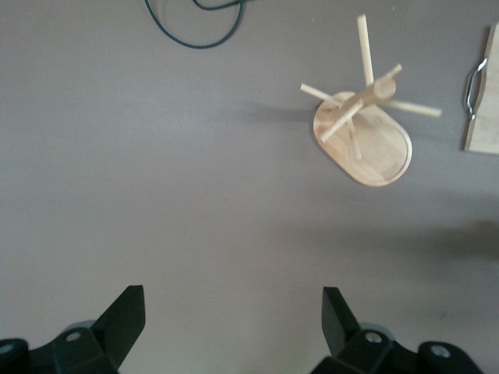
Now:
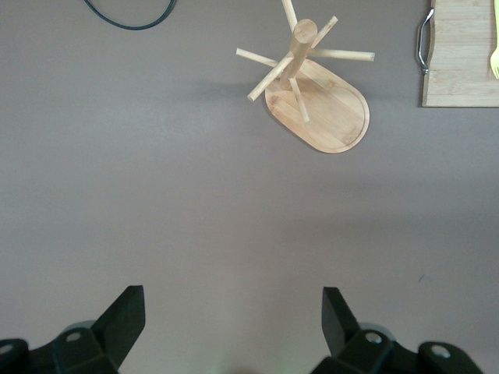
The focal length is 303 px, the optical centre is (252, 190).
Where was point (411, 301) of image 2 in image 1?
[431, 337]
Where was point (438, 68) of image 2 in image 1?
[485, 116]
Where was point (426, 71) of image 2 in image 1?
[472, 117]
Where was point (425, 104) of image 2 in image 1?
[468, 148]
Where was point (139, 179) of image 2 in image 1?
[181, 189]
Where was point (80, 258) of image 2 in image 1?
[115, 258]
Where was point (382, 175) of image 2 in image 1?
[417, 212]
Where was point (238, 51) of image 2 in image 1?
[303, 86]
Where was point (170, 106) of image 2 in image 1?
[220, 123]
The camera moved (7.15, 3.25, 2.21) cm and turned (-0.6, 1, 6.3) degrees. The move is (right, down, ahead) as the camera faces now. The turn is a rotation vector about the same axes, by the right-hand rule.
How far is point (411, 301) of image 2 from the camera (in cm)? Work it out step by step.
Same point in image 1: (431, 337)
Lens distortion: small
Without the rotation = (431, 337) rotated by (0.6, -1, -6.3) degrees = (438, 312)
Shift in x = 438 - 411 = 27 px
Pixels from centre = 438 - 252 = 186 px
Depth = (focal length * move right - pixels from centre * move ahead) / shift = (303 * 7.15 - 186 * 2.21) / 27 = (2166.45 - 411.06) / 27 = 1755.39 / 27 = 65.0 cm
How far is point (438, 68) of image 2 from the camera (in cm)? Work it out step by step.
Same point in image 1: (485, 116)
Lens distortion: small
Without the rotation = (485, 116) rotated by (0.6, -1, -6.3) degrees = (468, 89)
Shift in x = 468 - 438 = 30 px
Pixels from centre = 468 - 252 = 216 px
Depth = (focal length * move right - pixels from centre * move ahead) / shift = (303 * 7.15 - 216 * 2.21) / 30 = (2166.45 - 477.36) / 30 = 1689.09 / 30 = 56.3 cm
